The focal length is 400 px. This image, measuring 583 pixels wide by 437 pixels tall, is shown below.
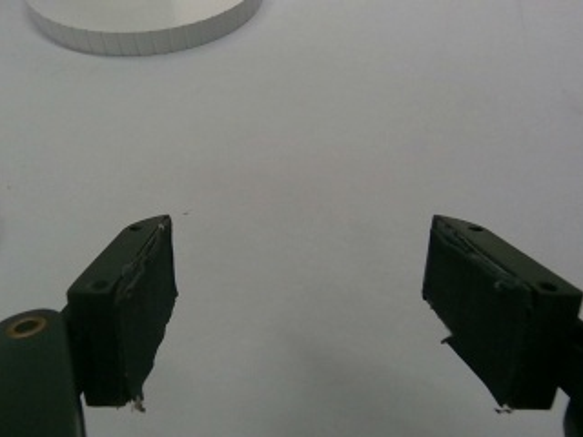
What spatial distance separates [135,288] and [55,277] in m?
0.10

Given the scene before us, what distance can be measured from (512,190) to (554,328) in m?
0.14

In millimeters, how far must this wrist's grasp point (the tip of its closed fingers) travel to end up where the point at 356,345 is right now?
56

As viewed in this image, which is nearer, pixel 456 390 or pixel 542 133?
pixel 456 390

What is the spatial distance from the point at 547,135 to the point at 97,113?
0.799 ft

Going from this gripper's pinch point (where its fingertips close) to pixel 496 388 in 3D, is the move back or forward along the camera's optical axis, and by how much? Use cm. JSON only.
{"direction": "back", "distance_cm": 3.7}

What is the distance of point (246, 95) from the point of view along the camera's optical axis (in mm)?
225

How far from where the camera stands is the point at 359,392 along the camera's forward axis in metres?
0.14

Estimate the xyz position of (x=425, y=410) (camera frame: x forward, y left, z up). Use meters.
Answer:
(0.135, -0.044, -0.064)

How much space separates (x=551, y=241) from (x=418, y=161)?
2.65 inches

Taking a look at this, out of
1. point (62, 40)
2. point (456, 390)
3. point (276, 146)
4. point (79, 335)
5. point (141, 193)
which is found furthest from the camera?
point (62, 40)

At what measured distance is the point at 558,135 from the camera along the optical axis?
22.2 centimetres

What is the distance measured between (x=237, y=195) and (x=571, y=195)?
0.520 feet

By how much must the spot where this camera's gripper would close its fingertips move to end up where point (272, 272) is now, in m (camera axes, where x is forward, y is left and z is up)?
(0.047, 0.009, -0.015)

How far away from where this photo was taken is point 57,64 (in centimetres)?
23.2

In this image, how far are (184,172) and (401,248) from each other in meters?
0.11

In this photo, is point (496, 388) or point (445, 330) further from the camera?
point (445, 330)

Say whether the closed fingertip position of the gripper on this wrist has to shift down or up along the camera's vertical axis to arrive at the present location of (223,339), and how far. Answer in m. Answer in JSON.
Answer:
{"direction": "down", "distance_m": 0.038}

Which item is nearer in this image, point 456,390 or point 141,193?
point 456,390

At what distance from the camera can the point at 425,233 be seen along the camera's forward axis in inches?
6.97

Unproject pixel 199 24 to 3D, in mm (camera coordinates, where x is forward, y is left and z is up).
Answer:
(245, 58, 122)

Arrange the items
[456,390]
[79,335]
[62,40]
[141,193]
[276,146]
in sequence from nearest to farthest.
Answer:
[79,335] → [456,390] → [141,193] → [276,146] → [62,40]

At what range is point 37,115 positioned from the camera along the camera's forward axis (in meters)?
0.20

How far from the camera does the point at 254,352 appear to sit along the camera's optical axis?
141 mm

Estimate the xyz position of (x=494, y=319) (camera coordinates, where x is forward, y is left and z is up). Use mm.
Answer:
(75, -37, -19)

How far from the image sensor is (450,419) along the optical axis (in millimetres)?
134

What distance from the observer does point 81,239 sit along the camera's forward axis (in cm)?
16.2
